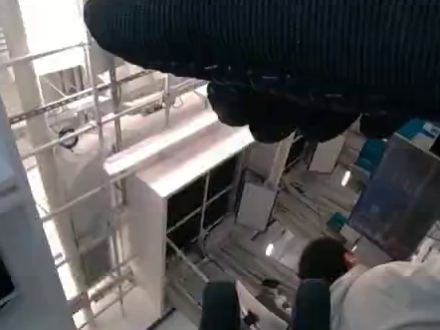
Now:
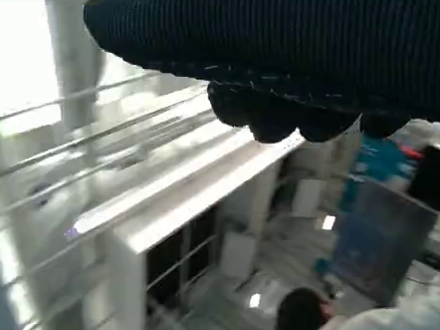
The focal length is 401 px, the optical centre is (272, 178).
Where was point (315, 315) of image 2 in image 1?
[338, 262]
